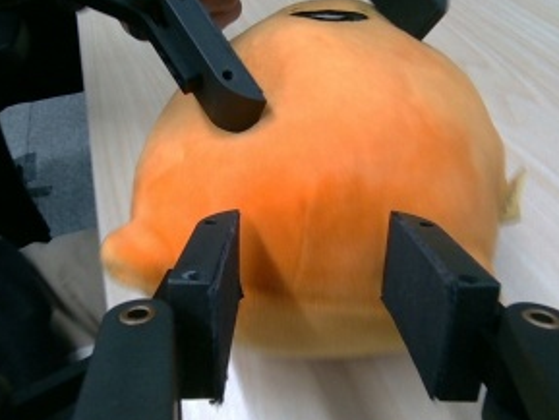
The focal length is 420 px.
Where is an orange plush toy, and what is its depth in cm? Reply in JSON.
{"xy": [370, 142], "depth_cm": 11.6}
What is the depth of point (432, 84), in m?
0.12
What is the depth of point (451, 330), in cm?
6.9
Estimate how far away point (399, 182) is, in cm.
11.8
